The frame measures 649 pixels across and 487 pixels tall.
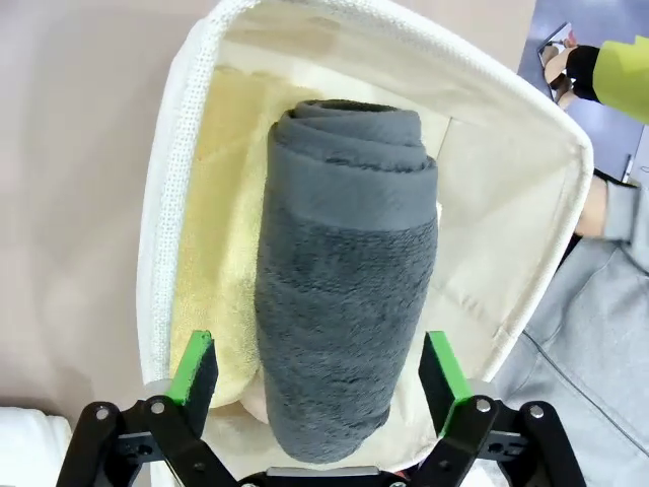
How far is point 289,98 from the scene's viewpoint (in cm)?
21.6

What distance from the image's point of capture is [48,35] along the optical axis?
0.149m

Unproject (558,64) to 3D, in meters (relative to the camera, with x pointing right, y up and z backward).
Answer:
(1.082, 0.864, -1.316)

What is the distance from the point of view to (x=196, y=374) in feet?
0.373

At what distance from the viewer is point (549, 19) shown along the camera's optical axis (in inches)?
47.00

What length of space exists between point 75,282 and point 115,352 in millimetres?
73

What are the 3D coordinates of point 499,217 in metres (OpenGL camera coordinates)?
(0.126, 0.024, -0.246)

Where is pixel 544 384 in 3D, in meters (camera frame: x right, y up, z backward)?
(0.296, -0.181, -0.416)

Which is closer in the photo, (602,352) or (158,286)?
(158,286)

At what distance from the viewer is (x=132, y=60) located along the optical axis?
0.596 ft

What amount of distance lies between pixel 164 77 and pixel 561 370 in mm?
533

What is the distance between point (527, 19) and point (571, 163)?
0.669ft

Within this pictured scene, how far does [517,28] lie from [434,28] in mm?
253

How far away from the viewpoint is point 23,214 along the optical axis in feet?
0.627

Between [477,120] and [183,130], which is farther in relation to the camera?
[477,120]

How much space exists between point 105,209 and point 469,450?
0.243 m

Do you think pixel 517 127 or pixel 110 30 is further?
pixel 517 127

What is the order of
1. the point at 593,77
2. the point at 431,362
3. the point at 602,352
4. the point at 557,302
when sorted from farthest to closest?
the point at 593,77 > the point at 557,302 > the point at 602,352 > the point at 431,362

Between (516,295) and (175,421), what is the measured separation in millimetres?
218

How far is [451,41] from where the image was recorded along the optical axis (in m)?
0.113

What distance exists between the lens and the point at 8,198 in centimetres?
18.1

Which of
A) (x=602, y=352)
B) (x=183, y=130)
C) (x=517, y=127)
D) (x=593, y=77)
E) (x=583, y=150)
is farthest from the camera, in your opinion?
(x=593, y=77)

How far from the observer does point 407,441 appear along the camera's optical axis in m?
0.277
